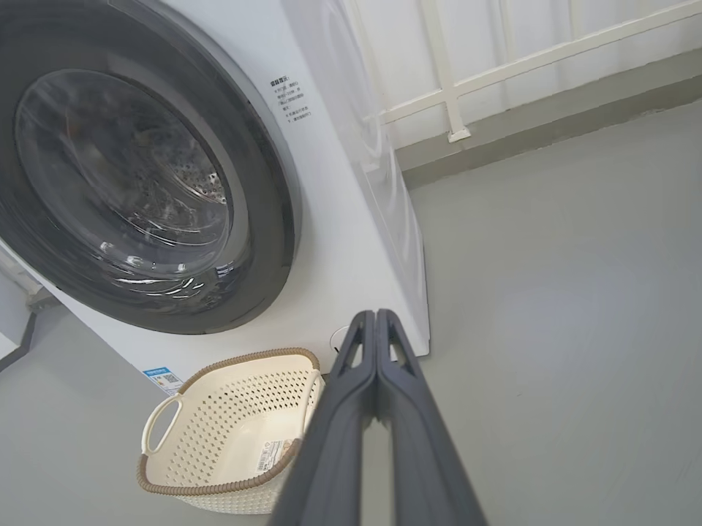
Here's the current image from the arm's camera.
Give the depth of the point at x=493, y=398 relative to the camera. Report lengths in centimeters.

About 50.0 cm.

Where along the depth axis is the point at x=105, y=357, counting from the camera in centimeters?

It's roughly 105.7 cm from the lens.

What distance is there between the point at x=493, y=398 and the point at x=105, y=153 in centimeters?

It comes to 61.1 cm.

How far away does the point at x=617, y=55 sit from the point where this was shot in centimeters?

Depth: 97.8 cm.

What distance is the point at x=4, y=285 from the camera at in centimeters?

Somewhere near 141.5 cm.

What distance separates the point at x=105, y=153 from the camera in centimeters?

I'd estimate 46.5 cm.

camera distance: the point at x=558, y=57 less than the point at x=462, y=316?

No

